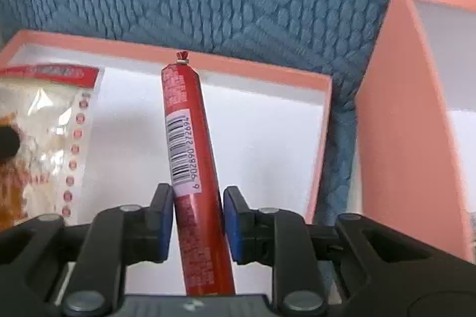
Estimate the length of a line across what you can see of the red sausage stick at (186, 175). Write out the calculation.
Real size ≈ 1.7 cm
Opposite edges: (171, 178), (215, 171)
Size in pixels = √((215 - 171)² + (178 - 171)²) = 45 px
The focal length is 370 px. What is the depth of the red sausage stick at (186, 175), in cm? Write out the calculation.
Depth = focal length × real size / size in pixels = 370 × 1.7 / 45 = 14.0 cm
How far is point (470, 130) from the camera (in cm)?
23.7
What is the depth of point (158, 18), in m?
0.29
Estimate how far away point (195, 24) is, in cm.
28.5
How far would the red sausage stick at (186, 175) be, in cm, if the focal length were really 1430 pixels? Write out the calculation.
Depth = focal length × real size / size in pixels = 1430 × 1.7 / 45 = 54.0 cm
